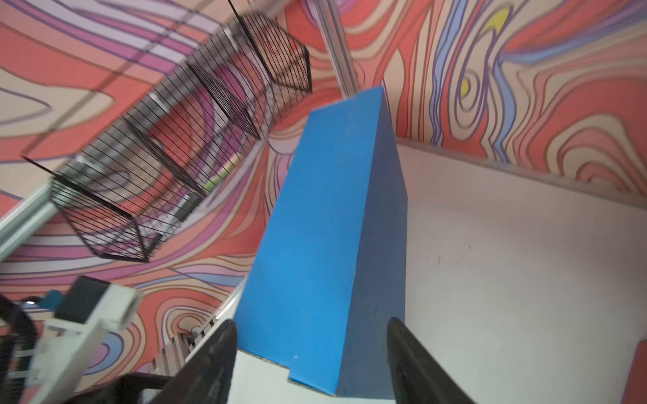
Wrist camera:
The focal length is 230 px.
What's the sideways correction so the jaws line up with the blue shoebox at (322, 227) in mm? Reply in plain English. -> I need to move sideways to line up with the blue shoebox at (322, 227), and the move is 6 mm to the right.
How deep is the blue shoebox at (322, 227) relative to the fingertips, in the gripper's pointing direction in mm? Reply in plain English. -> Depth-wise, along the approach, the blue shoebox at (322, 227) lies in front of the fingers by 102 mm.
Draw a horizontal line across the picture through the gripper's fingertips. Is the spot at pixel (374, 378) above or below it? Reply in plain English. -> In the picture, the spot at pixel (374, 378) is below the gripper's fingertips.
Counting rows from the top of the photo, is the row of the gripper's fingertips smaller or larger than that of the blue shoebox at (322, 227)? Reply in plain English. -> The row number is larger for the gripper's fingertips.
